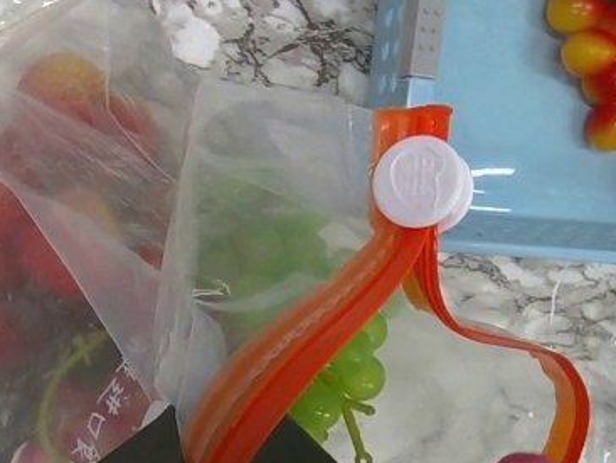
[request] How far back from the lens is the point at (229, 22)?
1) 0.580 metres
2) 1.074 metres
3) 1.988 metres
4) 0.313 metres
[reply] 4
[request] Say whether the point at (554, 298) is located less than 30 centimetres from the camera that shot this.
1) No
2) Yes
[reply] 1
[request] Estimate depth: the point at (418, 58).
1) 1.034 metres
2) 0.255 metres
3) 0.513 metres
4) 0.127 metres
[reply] 2
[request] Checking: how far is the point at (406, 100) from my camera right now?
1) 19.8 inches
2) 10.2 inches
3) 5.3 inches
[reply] 2
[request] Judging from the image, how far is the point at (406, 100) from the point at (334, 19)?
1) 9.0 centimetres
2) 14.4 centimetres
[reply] 1
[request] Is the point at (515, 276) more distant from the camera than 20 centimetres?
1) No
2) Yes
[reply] 2
